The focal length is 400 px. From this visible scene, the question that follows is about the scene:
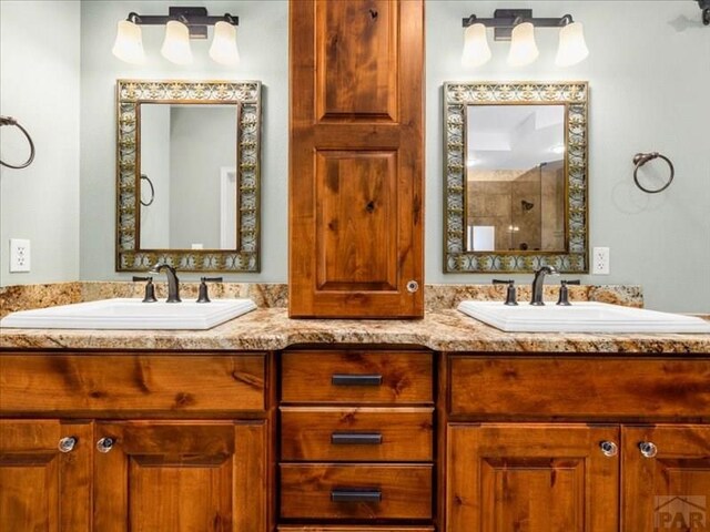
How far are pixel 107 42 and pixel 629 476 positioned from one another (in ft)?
7.70

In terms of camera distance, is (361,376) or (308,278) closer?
(361,376)

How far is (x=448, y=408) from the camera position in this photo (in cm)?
104

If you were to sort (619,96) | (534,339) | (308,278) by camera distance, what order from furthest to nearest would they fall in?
(619,96)
(308,278)
(534,339)

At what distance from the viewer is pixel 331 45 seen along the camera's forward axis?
1291mm

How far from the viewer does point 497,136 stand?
163 centimetres

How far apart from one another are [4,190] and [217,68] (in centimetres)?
88

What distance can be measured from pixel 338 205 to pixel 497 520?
0.98m

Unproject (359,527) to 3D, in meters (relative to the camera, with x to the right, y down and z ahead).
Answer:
(0.01, 0.69, 1.07)

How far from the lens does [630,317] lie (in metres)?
1.16

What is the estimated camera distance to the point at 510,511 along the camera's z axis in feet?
3.35

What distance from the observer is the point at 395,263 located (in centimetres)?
130

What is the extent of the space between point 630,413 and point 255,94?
1.66 meters

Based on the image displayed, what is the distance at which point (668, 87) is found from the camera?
1.62 meters

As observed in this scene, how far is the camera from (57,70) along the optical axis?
1559 millimetres

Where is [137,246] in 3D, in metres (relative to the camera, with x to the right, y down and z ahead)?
(-0.90, -0.08, 1.67)

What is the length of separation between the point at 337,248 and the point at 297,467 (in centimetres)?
64

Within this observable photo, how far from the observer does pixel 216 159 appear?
1.66 meters

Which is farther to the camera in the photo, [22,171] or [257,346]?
[22,171]

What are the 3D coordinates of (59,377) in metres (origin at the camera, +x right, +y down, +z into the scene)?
(-0.74, 0.28, 1.01)

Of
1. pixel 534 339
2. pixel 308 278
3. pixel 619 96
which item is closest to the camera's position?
pixel 534 339

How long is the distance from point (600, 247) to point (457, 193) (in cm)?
62

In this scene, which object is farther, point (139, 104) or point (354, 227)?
point (139, 104)
